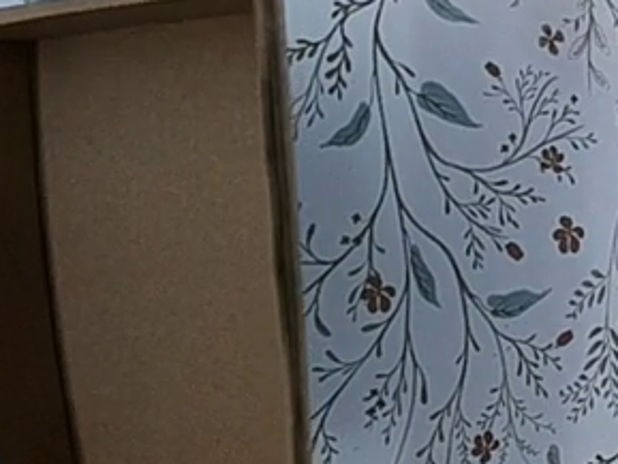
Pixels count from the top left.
Tell me how far into the scene the spot at pixel (142, 150) sits, measured from the camera. A rough figure will do. Use a full sentence.

Along the camera's viewing axis, the spot at pixel (142, 150) is 239 millimeters out.

Tell me how far into the scene the spot at pixel (467, 388) sits, measured from the camera. A rough figure will do. Use a full sentence.

Along the camera's viewing axis, the spot at pixel (467, 388) is 318 millimeters out.

Tell me how far into the scene the spot at pixel (520, 437) sits, measured from the camera. A rough figure will do. Use a full sentence.

Along the camera's viewing axis, the spot at pixel (520, 437) is 322 millimeters out.

